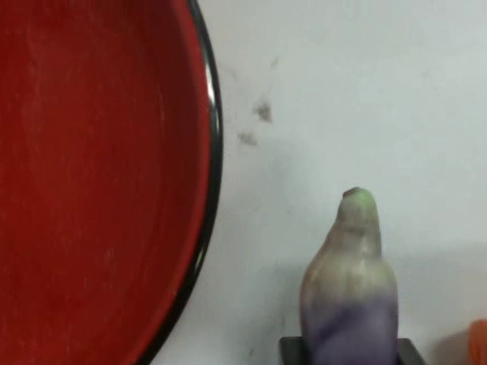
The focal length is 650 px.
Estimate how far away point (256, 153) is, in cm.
24.6
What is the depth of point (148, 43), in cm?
24.2
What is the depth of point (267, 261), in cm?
24.6
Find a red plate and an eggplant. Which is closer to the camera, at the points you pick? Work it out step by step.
Red plate: pixel (25, 236), depth ≈ 25.1 cm
Eggplant: pixel (353, 333), depth ≈ 15.5 cm
Compare the depths: 15.5 < 25.1
Closer: eggplant
